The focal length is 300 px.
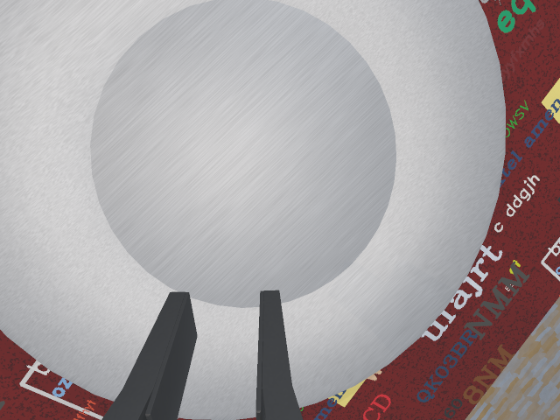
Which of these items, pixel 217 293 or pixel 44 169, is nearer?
pixel 44 169

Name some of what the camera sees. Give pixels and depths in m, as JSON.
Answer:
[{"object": "plate", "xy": [241, 182], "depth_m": 0.154}]

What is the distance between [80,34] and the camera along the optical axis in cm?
12.6

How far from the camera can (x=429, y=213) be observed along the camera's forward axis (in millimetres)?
171

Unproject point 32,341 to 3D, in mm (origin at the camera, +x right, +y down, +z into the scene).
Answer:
(-111, 59, 135)

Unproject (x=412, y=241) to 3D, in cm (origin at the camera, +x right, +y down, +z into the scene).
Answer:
(7.6, 1.8, 17.3)

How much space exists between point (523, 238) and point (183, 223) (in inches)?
8.51

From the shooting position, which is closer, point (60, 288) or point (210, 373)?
point (60, 288)

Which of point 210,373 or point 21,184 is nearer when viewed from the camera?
point 21,184

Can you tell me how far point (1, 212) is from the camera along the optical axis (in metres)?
0.127

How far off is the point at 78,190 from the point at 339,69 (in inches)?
5.46

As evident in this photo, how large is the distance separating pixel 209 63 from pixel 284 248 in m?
0.099

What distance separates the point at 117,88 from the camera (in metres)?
0.136

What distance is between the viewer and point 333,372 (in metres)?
0.170

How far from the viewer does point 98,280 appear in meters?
0.144

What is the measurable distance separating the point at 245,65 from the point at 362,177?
0.084m

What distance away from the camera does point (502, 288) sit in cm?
20.4

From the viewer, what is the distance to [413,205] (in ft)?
0.561
